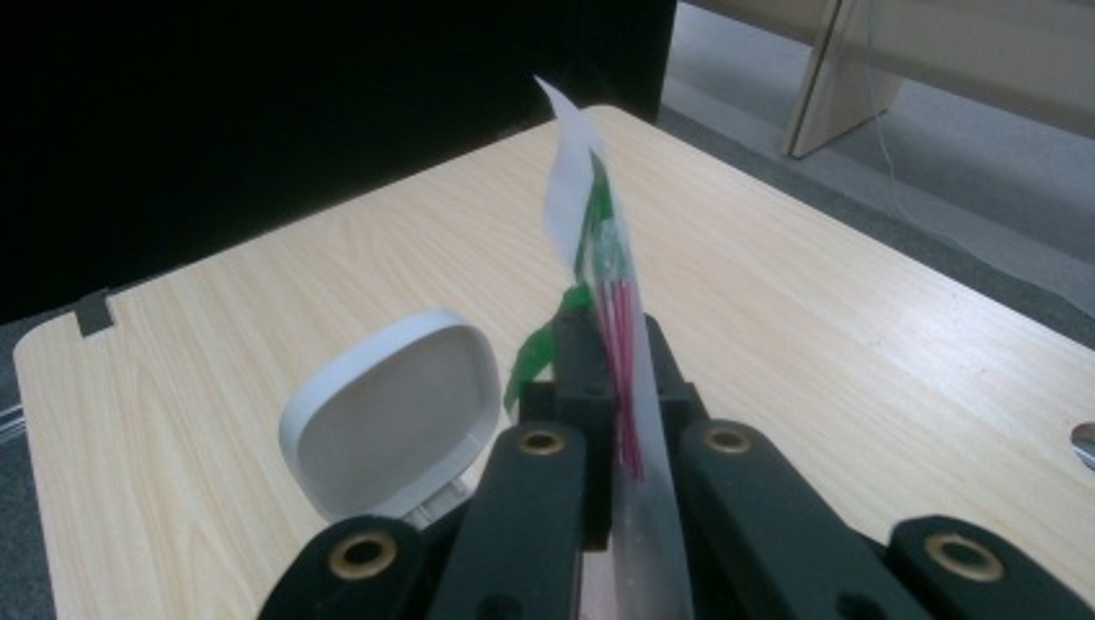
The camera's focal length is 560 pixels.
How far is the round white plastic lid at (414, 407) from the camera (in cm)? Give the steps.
Actual size ≈ 7.3 cm
Edges: (300, 484), (491, 356)
Size in pixels = √((491 − 300)² + (484 − 356)²) = 230 px
Depth = focal length × actual size ÷ size in pixels = 560 × 7.3 ÷ 230 = 17.8 cm
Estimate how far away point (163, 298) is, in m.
0.436
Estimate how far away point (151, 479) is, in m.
0.332
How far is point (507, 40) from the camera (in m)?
1.066
